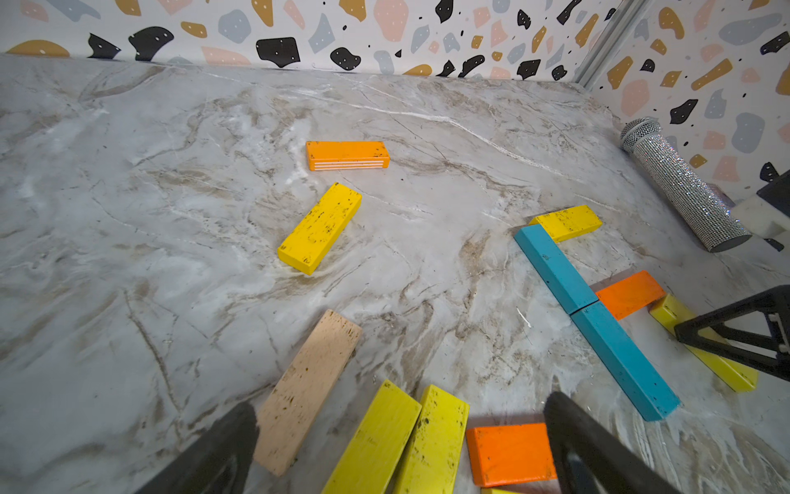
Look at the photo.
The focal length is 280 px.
Does the beige block at (307,385) lie closer than 22 centimeters to the tips of the claw? True or false?
=> true
